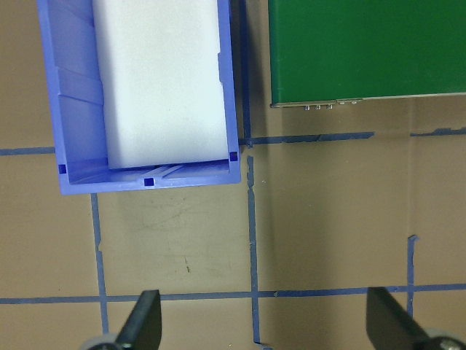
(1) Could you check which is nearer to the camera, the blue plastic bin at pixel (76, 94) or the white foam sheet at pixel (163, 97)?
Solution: the blue plastic bin
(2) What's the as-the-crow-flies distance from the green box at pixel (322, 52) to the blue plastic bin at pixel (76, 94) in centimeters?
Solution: 30.2 cm
